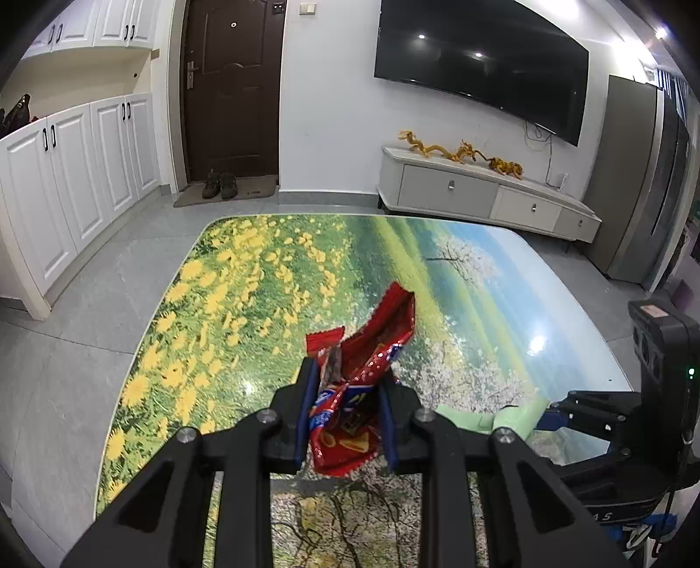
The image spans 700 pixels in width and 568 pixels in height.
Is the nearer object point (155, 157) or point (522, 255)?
point (522, 255)

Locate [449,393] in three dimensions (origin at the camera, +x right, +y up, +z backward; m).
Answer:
(0.086, -0.083, -0.202)

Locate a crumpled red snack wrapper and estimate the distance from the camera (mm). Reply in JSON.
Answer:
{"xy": [372, 344], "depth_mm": 108}

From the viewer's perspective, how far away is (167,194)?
5.862 feet

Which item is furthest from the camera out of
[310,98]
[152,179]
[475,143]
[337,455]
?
[152,179]

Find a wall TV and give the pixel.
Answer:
[481,57]

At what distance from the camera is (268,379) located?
203mm

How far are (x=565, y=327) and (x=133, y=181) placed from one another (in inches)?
91.00

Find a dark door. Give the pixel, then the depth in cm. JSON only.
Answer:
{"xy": [231, 88], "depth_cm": 149.7}

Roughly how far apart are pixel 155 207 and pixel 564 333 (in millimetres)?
2303

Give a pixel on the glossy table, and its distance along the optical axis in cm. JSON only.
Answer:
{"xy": [271, 279], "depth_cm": 29.7}

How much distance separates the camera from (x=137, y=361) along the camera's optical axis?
19.4 centimetres

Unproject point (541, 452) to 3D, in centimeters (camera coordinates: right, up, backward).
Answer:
(16.4, -13.3, -15.1)

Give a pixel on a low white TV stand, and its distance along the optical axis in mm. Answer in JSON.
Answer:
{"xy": [481, 192], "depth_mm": 1291}

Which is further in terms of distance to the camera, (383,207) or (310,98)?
(383,207)

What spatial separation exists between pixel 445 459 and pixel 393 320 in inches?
2.25

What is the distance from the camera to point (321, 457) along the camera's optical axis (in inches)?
3.30

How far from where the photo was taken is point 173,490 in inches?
1.69

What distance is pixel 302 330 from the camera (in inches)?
9.69

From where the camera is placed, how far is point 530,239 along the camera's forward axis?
5.350ft

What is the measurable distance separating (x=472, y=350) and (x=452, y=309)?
2.26 inches

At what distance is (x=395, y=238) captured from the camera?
39.0 centimetres
